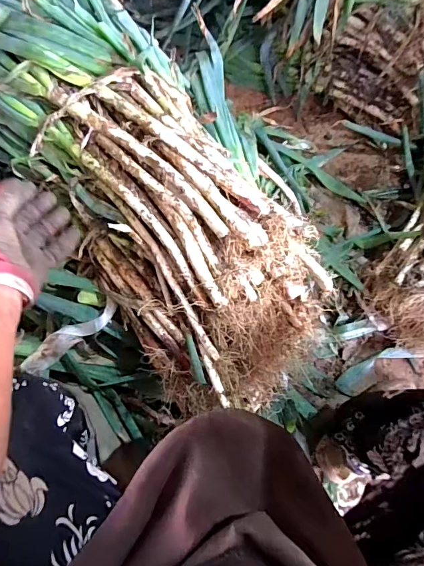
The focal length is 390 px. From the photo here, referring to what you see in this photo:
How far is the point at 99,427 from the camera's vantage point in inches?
24.53

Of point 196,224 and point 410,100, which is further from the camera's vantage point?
point 410,100

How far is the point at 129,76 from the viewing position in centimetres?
55.4

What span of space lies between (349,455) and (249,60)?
41.39 inches

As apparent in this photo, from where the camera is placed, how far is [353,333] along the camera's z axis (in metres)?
0.869

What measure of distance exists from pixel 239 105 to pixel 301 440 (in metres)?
0.923

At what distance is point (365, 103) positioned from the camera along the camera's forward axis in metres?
1.067

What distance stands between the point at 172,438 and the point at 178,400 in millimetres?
96

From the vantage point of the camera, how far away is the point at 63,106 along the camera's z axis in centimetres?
52.5

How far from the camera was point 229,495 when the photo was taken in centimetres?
49.0

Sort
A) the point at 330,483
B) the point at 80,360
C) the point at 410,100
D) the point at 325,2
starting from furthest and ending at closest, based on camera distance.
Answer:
the point at 410,100 > the point at 325,2 > the point at 330,483 > the point at 80,360

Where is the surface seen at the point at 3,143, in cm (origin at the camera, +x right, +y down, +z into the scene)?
(-32.5, -21.8, 59.2)

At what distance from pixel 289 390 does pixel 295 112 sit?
773mm

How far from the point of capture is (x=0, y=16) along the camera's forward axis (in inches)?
21.13

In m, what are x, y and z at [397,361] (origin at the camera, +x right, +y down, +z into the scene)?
(0.411, 0.175, 0.869)

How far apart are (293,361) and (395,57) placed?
2.580ft

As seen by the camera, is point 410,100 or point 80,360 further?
point 410,100

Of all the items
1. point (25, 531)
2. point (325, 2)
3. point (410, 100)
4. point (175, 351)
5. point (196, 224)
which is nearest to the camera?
point (25, 531)

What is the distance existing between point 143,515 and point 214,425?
14.0 cm

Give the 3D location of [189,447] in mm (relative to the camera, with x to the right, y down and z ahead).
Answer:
(-30, 211, 497)

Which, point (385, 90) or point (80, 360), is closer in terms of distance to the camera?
point (80, 360)

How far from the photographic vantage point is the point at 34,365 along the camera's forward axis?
615 mm

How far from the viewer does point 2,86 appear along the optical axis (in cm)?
54.3
